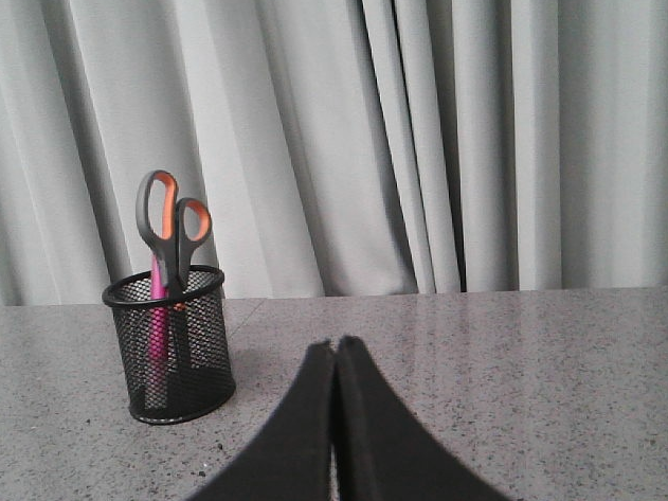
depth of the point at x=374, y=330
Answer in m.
0.52 meters, roughly.
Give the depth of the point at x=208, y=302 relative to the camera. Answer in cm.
That's 39 centimeters.
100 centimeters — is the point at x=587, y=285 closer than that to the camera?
yes
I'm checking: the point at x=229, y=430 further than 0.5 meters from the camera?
no
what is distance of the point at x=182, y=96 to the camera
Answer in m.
It's 0.63 meters away.
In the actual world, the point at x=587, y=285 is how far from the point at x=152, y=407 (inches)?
That's roughly 19 inches.
